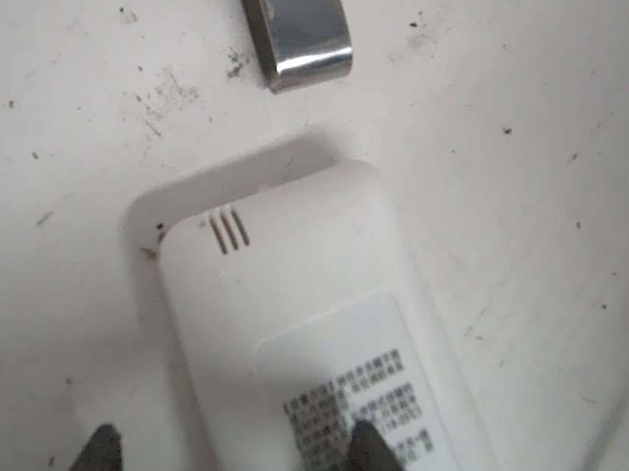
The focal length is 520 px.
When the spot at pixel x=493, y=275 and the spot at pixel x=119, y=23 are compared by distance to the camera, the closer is the spot at pixel x=119, y=23.
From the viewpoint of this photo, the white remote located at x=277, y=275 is 11 centimetres away.
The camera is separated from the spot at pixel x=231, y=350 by 11 centimetres.
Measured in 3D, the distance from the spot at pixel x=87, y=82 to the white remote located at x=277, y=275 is 6 centimetres.
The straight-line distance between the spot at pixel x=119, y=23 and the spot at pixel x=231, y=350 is 8 centimetres.
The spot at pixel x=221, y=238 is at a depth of 11 centimetres.
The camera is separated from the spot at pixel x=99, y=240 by 11 centimetres.
